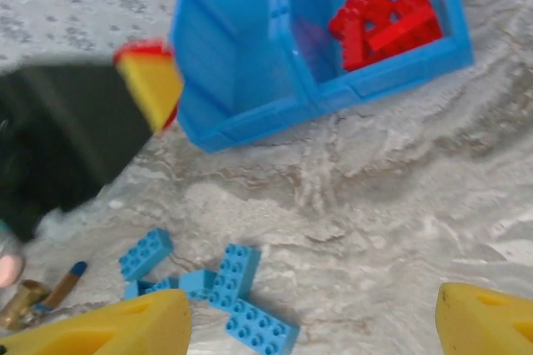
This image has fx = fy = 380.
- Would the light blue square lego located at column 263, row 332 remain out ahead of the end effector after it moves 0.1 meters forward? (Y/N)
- Y
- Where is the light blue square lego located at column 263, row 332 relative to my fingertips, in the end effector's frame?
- left by 40 millimeters; down by 200 millimeters; forward by 161 millimeters
